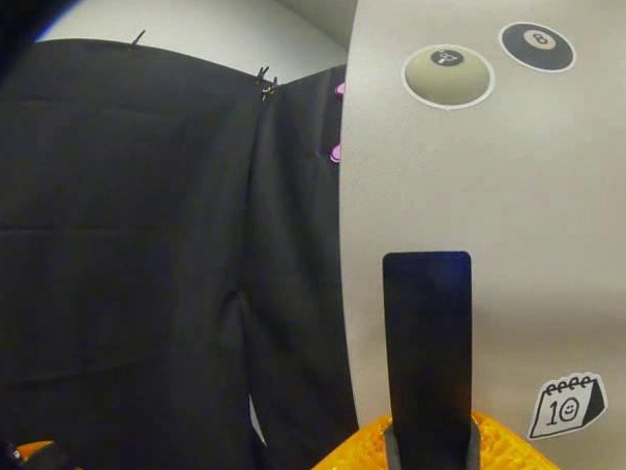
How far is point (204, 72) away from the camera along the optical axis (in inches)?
16.85

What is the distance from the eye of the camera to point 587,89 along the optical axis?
4.99 inches

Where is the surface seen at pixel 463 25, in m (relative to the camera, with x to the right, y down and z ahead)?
(0.074, -0.154, 0.155)

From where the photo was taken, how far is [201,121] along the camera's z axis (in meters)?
0.434

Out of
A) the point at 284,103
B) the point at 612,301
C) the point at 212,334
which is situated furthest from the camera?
the point at 284,103

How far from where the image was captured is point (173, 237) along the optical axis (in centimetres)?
36.0

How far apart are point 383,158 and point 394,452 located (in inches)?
5.62

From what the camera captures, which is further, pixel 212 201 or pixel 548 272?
pixel 212 201

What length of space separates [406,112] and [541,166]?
74 millimetres

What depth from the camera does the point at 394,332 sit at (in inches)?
4.51

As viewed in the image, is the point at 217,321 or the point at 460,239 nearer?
the point at 460,239

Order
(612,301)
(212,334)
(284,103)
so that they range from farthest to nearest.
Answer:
(284,103)
(212,334)
(612,301)

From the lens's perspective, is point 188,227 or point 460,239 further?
point 188,227

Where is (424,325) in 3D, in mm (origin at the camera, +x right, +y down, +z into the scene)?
(40, 38, 111)

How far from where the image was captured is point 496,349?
4.90 inches

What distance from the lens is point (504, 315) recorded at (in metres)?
0.126

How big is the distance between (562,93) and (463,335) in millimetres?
160

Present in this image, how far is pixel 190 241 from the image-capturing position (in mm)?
379

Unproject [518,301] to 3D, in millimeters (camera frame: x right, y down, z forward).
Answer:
(91, 34, 125)

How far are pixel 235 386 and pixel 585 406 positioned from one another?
343mm

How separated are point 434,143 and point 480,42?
0.291ft

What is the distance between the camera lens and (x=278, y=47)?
181.2 centimetres
